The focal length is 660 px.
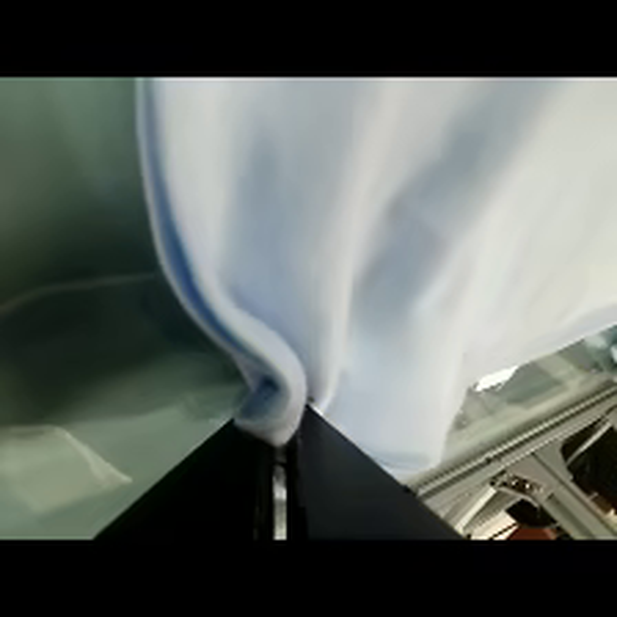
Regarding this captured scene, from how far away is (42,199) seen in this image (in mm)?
95

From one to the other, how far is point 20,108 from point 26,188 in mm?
12

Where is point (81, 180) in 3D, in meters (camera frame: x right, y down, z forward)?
(-0.030, -0.020, 0.097)

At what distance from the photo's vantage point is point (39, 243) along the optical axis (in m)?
0.100

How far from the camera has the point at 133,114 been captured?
0.093 m

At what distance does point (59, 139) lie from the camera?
9.0 centimetres

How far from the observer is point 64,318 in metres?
0.113

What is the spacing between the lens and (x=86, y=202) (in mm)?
100

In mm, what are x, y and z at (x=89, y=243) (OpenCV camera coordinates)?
(-31, -12, 105)

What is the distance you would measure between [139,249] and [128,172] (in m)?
0.015

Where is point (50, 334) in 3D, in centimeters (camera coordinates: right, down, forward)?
(-4.1, 0.3, 11.3)

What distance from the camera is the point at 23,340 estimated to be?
0.111 metres

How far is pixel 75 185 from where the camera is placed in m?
0.097

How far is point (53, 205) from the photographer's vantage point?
9.7cm
